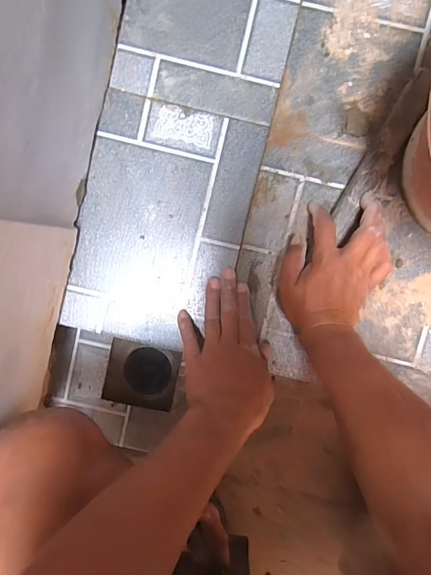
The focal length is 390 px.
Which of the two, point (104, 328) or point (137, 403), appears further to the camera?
point (137, 403)

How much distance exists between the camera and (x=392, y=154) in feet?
1.57

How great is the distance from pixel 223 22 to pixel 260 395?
45.2cm

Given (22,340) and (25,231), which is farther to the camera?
(22,340)

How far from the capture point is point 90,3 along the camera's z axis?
1.272ft

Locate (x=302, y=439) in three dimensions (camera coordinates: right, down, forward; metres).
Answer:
(0.142, 0.247, 0.630)

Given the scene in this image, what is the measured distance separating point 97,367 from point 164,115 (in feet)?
1.25

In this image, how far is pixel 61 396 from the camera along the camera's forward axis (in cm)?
60.3

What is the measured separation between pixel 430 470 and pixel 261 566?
0.49m

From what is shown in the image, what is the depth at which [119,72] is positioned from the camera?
0.49m

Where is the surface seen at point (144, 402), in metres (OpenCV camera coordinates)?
(-0.113, 0.182, 0.609)

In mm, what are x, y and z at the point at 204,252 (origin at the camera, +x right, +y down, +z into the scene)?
(-15, -46, 503)

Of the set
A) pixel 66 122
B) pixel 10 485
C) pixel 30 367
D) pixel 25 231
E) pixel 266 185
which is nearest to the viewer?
pixel 10 485

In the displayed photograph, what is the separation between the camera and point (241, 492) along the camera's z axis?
0.63m

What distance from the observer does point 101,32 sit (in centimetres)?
42.9

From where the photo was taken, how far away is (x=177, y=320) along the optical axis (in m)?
0.50

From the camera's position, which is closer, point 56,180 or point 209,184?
point 56,180

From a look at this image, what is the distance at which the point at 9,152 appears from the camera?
32.1 cm

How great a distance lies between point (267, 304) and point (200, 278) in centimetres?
9.3

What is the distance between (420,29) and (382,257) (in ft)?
0.93

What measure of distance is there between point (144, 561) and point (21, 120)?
0.36m

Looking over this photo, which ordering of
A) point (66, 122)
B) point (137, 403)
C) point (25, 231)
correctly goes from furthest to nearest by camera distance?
point (137, 403) → point (66, 122) → point (25, 231)

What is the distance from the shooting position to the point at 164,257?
503mm
